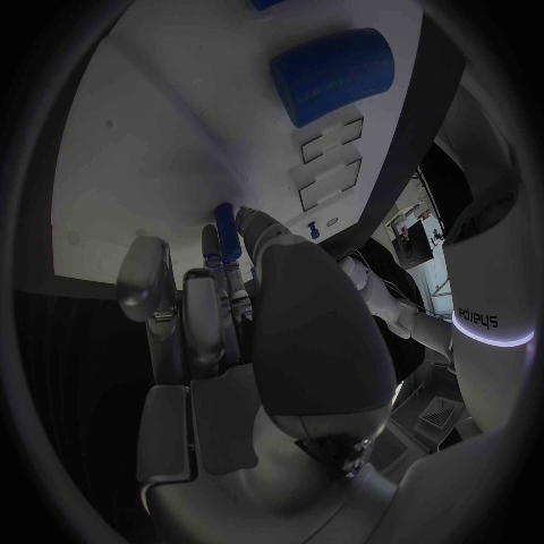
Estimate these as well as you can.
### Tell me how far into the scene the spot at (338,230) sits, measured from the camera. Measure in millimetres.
approx. 314 millimetres

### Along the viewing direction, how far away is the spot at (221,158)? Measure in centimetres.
approx. 8.7 centimetres

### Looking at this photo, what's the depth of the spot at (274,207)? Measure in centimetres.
approx. 17.3 centimetres

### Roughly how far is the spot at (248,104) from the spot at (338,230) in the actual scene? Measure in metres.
approx. 0.296 metres

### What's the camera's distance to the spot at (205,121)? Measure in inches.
approx. 2.7 inches

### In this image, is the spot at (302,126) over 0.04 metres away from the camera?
yes

